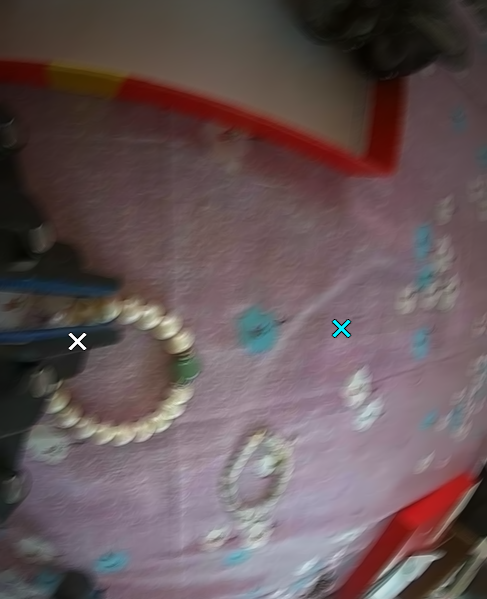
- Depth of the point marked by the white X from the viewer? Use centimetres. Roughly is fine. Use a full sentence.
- The estimated depth of the point marked by the white X from the camera is 9 cm.
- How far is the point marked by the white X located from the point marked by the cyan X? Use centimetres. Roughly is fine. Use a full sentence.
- The distance of the point marked by the white X from the point marked by the cyan X is about 15 cm.
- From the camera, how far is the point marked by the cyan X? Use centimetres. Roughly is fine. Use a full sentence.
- Along the camera's viewing axis, the point marked by the cyan X is 19 cm out.
